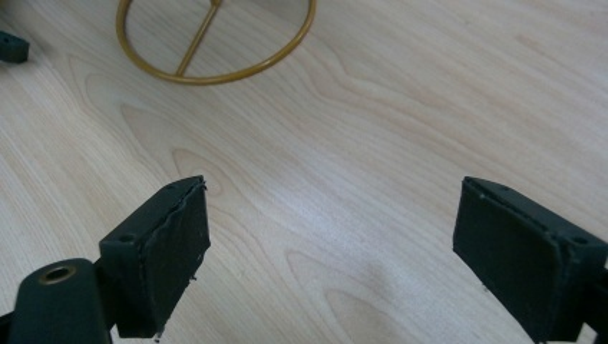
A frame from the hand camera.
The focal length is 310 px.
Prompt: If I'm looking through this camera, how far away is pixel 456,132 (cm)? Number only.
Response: 19.5

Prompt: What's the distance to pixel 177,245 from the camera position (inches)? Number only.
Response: 3.0

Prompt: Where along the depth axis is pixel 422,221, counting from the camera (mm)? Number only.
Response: 174

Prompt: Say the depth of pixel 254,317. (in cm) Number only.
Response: 15.7

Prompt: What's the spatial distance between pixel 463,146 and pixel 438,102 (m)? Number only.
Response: 0.035

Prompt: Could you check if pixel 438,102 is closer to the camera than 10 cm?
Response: No

